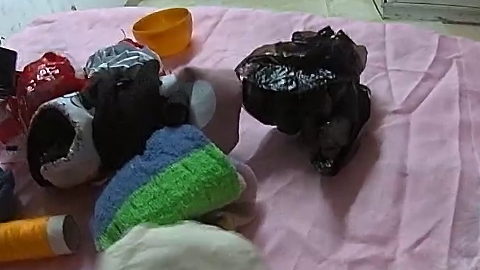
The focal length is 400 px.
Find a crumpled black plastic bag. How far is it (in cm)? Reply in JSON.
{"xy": [310, 92], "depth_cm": 15.8}
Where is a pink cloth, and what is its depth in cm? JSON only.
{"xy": [451, 200], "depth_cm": 14.5}
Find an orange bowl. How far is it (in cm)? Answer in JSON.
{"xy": [164, 27], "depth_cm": 26.4}
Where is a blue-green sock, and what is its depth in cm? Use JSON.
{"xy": [169, 193], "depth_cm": 13.0}
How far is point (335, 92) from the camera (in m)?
0.160
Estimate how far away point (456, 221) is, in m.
0.138
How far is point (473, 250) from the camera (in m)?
0.128
